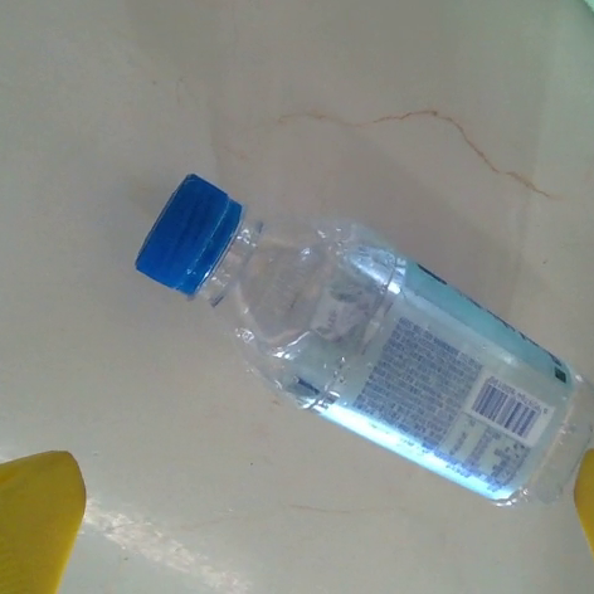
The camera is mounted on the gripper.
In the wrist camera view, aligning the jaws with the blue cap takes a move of 3.5 centimeters left and 3.0 centimeters up.
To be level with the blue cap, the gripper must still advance 5.5 centimeters.
